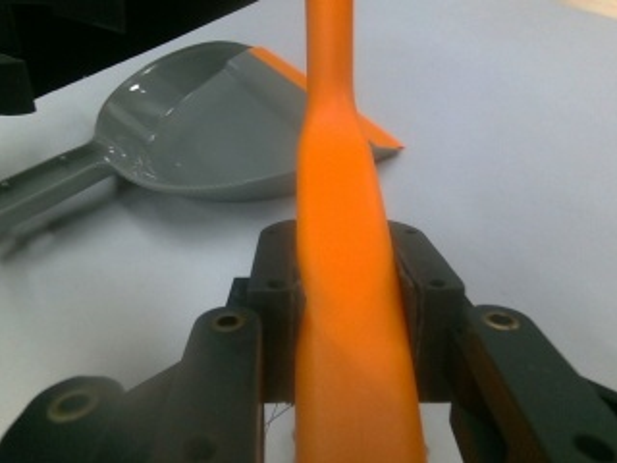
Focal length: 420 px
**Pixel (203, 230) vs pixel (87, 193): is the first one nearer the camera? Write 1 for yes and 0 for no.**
1

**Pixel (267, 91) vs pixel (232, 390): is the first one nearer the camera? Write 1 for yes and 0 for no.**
0

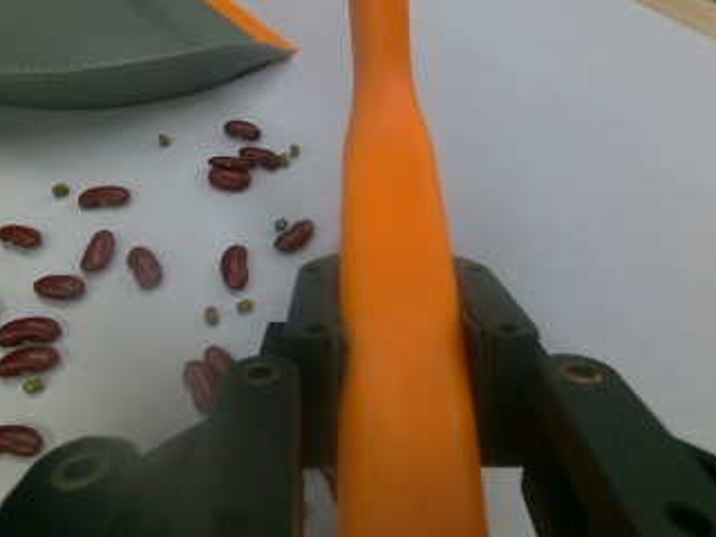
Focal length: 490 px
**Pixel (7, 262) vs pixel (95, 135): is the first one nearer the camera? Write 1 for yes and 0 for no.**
1

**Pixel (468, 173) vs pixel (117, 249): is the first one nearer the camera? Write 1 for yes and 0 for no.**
0

